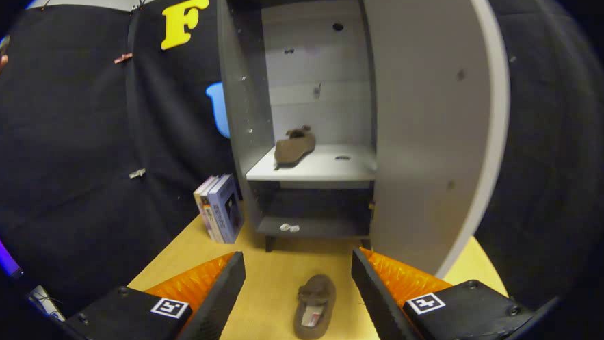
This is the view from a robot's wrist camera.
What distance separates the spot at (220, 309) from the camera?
~88 mm

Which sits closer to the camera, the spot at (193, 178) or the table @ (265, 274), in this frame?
the table @ (265, 274)

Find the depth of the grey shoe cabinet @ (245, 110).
~562 mm

